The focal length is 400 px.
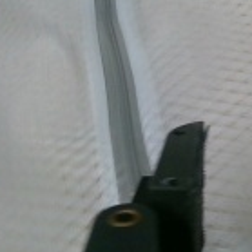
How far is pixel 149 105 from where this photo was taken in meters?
0.189

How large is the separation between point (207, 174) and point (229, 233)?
26 mm

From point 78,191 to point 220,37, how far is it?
0.101m

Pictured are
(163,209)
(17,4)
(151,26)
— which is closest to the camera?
(163,209)

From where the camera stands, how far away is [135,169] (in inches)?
6.85

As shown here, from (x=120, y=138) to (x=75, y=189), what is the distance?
0.096 ft

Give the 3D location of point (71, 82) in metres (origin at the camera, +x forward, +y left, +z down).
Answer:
(0.214, 0.027, -0.022)

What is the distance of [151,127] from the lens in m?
0.183

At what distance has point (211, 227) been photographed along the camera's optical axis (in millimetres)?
149

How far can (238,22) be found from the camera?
0.198 metres

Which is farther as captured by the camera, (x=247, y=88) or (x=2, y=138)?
(x=2, y=138)

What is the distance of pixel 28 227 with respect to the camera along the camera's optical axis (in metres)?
0.178

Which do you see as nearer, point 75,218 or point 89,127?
point 75,218

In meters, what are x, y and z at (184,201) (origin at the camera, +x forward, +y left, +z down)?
(0.073, -0.011, 0.014)

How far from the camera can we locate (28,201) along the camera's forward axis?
7.29 inches

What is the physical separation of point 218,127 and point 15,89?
0.374 feet

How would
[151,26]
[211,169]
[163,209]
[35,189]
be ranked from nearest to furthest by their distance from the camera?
1. [163,209]
2. [211,169]
3. [35,189]
4. [151,26]

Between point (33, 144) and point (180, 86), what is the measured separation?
7.5 centimetres

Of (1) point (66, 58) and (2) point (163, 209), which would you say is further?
(1) point (66, 58)

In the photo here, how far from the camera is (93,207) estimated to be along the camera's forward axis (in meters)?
0.171

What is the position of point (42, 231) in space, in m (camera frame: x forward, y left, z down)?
(0.174, 0.033, 0.044)

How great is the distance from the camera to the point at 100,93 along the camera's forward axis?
203 millimetres

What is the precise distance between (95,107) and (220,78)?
0.204 ft
